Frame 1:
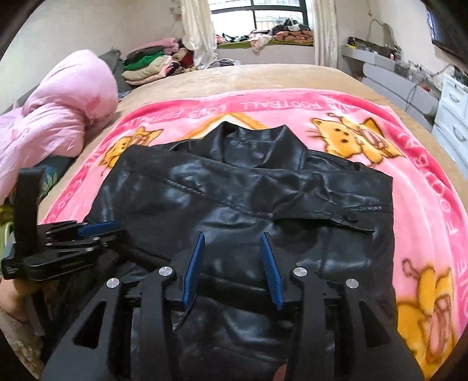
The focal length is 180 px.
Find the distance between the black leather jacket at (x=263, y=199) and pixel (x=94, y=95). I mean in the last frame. 0.819 m.
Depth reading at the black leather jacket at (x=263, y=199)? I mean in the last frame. 0.190 m.
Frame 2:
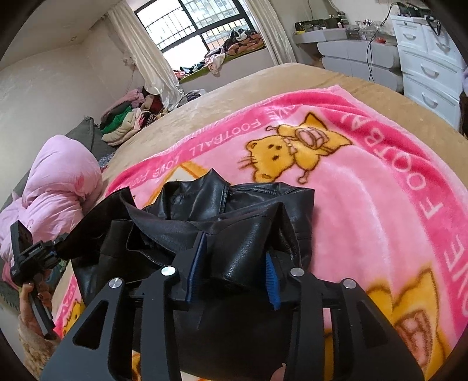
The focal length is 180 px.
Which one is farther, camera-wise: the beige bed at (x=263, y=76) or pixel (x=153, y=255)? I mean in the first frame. The beige bed at (x=263, y=76).
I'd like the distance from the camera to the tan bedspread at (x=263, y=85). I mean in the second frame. 0.829 m.
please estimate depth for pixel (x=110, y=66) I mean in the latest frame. 1.814 m.
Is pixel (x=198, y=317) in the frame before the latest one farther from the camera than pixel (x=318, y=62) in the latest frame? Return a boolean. False
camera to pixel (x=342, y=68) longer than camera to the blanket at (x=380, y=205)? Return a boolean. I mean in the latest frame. True
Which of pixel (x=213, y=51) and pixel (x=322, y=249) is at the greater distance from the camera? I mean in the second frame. Pixel (x=213, y=51).
